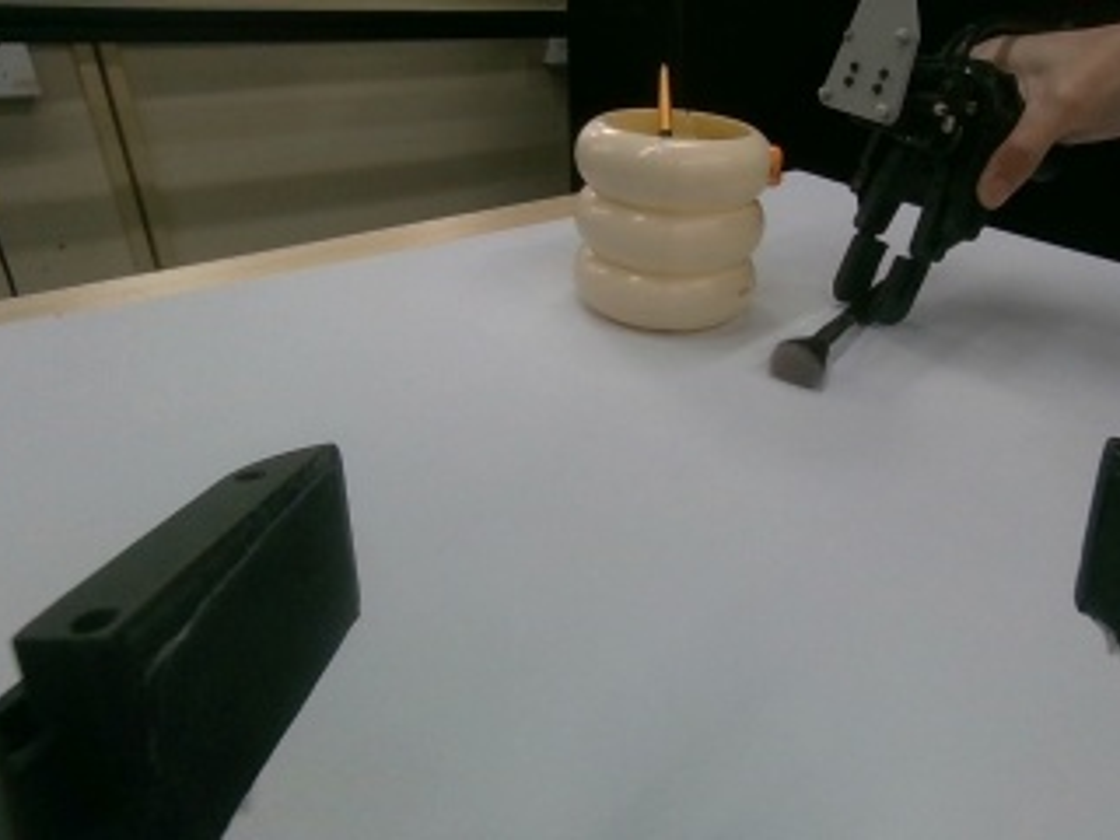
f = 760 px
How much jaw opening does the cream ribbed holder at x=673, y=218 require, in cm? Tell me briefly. The real-world width of the cream ribbed holder at x=673, y=218 is close to 9.6 cm.
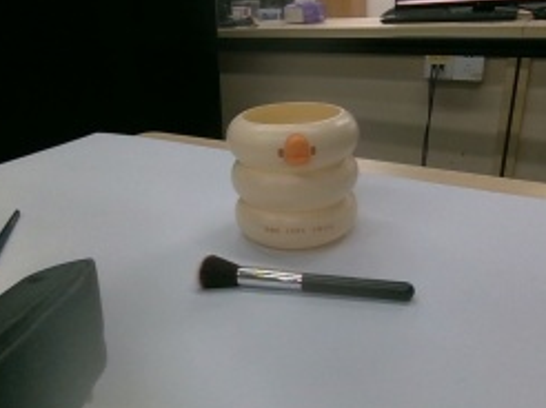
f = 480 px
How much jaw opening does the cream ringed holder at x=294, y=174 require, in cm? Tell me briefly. The real-world width of the cream ringed holder at x=294, y=174 is close to 9.7 cm.
